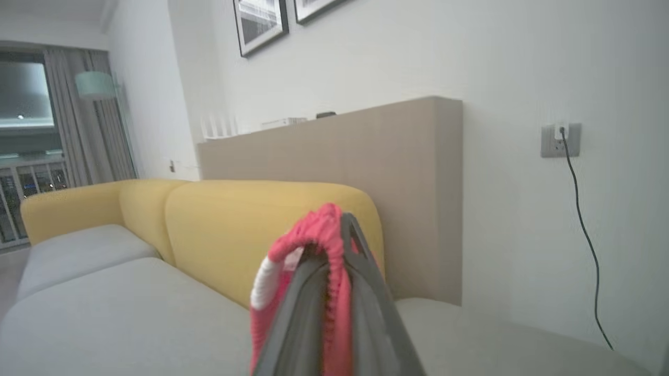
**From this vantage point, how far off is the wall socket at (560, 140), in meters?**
0.680 meters from the camera.

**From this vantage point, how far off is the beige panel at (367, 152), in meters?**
0.802 meters from the camera.

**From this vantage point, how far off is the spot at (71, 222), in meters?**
1.778 meters from the camera.

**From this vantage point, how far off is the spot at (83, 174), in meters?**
2.516 meters from the camera.

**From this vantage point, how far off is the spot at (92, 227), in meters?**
1.769 meters from the camera.

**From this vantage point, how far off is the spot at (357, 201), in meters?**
0.611 meters from the camera.

